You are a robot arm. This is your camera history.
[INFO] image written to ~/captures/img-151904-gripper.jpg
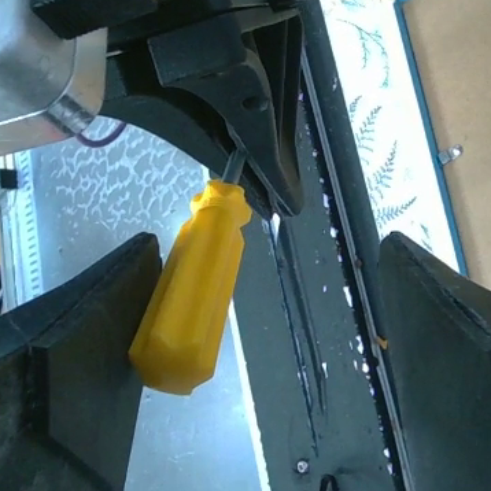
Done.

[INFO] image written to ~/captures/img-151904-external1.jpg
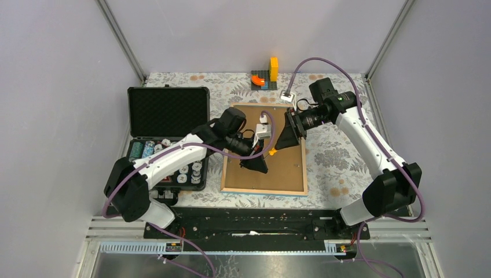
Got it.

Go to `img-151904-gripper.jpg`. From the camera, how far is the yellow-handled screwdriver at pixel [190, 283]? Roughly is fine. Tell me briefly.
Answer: The yellow-handled screwdriver at pixel [190, 283] appears at a camera distance of 12 centimeters.
